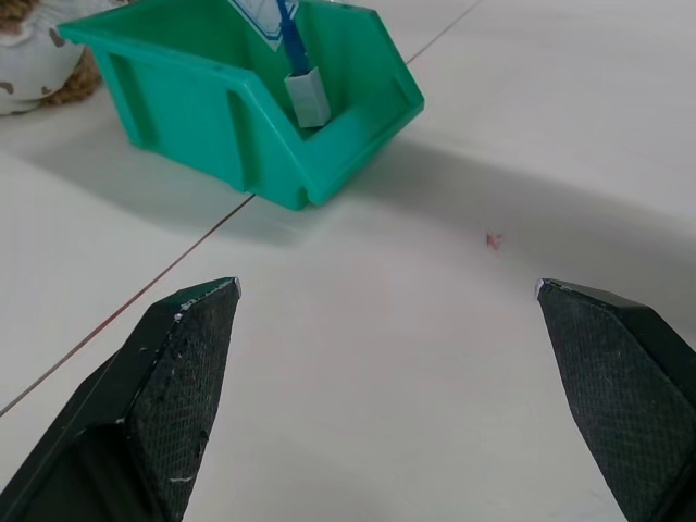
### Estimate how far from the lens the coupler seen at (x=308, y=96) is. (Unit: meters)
It's 0.283 m away.

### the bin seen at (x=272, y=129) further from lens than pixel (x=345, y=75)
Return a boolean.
false

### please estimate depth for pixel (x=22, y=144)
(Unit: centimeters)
Depth: 31.2 cm.

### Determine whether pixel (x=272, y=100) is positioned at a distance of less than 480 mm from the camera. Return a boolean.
true

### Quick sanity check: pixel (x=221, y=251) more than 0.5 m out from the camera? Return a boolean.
false

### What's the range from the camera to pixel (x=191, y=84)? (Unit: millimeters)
It's roughly 219 mm from the lens.

